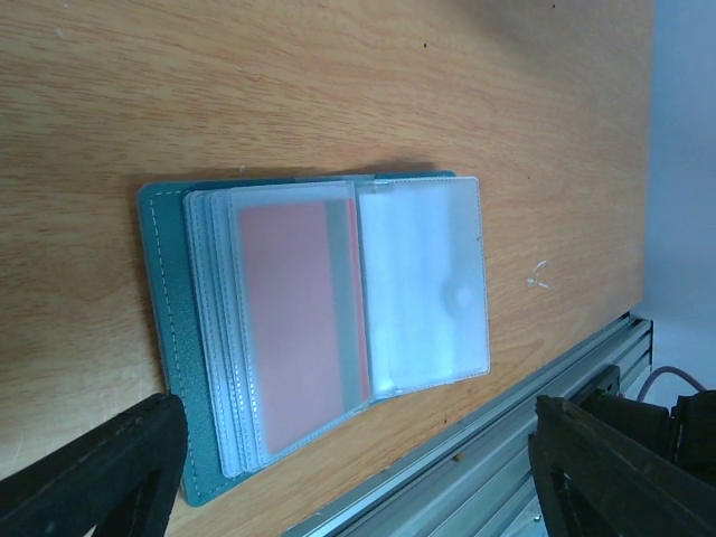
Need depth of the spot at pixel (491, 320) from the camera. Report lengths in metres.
0.289 m
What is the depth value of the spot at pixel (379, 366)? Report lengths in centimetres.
19.1 cm
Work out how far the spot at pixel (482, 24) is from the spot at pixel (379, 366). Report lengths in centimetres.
21.2 cm
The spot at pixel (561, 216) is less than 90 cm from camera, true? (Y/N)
Y
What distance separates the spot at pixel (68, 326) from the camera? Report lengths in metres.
0.117 m
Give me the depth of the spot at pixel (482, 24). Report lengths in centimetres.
26.1 cm
